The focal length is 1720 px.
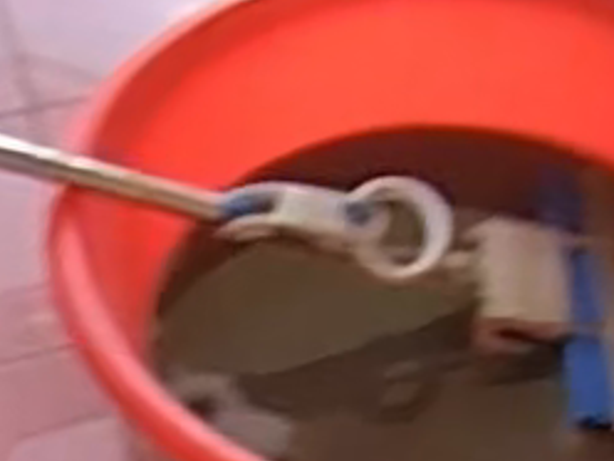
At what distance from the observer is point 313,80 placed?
5.026 ft

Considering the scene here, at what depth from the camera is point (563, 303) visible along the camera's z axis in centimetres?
140.5

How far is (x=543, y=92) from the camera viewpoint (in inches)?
58.90

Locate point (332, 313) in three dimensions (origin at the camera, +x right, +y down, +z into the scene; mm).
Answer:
(22, 71, 1466)

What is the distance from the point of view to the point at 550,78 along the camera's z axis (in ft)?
4.884

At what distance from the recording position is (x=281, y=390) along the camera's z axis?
1.475 m

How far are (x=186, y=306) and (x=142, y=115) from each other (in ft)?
0.640

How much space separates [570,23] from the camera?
146.8 cm

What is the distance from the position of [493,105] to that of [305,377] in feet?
0.951

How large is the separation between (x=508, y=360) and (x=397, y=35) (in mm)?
311

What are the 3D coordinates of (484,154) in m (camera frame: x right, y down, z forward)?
(0.157, -0.067, 1.538)

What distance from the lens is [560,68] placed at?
1480 millimetres

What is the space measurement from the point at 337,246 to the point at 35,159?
9.34 inches

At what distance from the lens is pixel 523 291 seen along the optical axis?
1415 mm

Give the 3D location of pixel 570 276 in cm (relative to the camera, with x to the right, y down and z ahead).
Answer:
(21.5, 3.7, 141.2)

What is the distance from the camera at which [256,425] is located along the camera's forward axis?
4.275 ft
